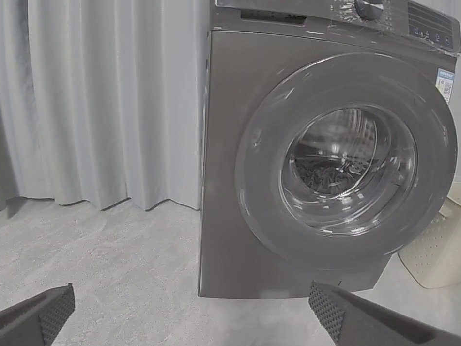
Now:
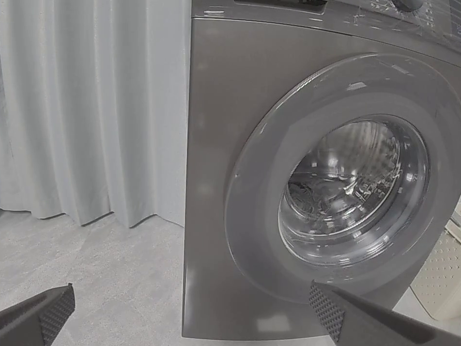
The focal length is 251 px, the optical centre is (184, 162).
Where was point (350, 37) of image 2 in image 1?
[325, 42]
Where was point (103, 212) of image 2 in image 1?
[121, 198]
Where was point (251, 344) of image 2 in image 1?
[258, 302]
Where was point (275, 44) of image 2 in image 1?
[270, 49]
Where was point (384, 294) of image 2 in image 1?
[374, 261]
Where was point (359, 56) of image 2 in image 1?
[332, 55]
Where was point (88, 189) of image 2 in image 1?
[108, 176]
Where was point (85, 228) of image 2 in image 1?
[105, 212]
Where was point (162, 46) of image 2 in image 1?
[176, 48]
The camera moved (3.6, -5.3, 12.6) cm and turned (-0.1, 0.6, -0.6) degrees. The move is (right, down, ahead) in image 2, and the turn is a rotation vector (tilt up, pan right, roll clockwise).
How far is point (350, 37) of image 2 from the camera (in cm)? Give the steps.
In image 1: (325, 42)
Lens distortion: too large to triangulate
Estimated depth ≈ 28.0 cm
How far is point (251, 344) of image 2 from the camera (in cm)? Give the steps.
In image 1: (258, 302)
Lens distortion: too large to triangulate
Estimated depth ≈ 57.5 cm
